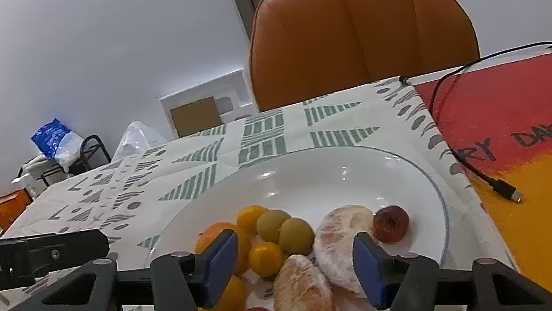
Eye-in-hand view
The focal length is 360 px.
Q: Which way must the orange at (265,256) move to reach the small red apple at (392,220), left or right?
1. right
2. left
A: 1. right
Q: For moving the orange at (265,256) to the white plate at (311,182), state the direction in the image: up or down.
1. down
2. up
A: 2. up
Q: Given a 0.06m finger opening, is the small red apple too wide?
1. No
2. Yes
A: 1. No
Q: What displacement of the white plate at (311,182), in camera-frame left/right, up/down and forward/back, would make it coincide with the small red apple at (392,220)?
1. 0.05m to the left / 0.02m down / 0.08m back
2. 0.05m to the right / 0.02m down / 0.08m back
A: 2. 0.05m to the right / 0.02m down / 0.08m back
